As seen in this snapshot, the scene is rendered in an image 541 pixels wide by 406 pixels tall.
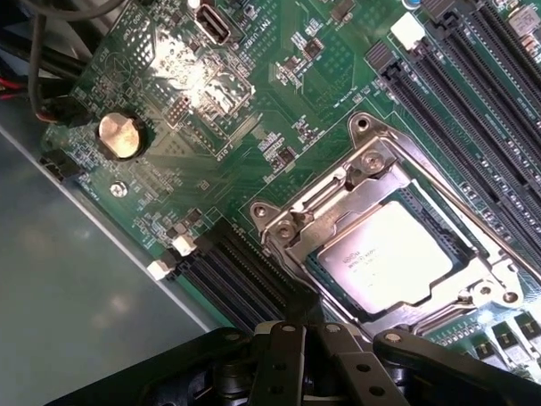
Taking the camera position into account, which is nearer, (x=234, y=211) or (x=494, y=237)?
(x=494, y=237)

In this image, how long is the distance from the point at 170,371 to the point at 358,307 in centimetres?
9.5

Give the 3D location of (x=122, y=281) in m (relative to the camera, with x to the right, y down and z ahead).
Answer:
(-0.068, 0.036, 0.162)

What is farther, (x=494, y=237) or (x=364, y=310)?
(x=364, y=310)

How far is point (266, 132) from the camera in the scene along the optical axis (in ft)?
0.463

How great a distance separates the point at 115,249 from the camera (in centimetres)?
16.9

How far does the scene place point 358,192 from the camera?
0.133 metres

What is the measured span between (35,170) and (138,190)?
48mm

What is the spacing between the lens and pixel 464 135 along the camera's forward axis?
12.3 cm

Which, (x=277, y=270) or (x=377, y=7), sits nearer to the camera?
(x=377, y=7)

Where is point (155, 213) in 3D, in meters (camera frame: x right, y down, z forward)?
(-0.055, 0.005, 0.168)

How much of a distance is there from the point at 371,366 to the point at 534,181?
0.088 meters

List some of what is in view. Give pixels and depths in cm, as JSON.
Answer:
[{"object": "chip", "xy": [394, 259], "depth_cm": 13.9}, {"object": "green motherboard", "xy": [209, 101], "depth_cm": 14.2}, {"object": "socket", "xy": [442, 225], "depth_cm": 13.4}, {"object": "metal cover", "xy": [342, 195], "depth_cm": 13.6}]

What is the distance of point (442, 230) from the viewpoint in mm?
135

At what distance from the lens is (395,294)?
0.145 meters

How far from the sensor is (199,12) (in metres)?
0.118

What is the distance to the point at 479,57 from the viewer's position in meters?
0.111

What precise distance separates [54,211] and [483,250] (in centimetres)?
18.2
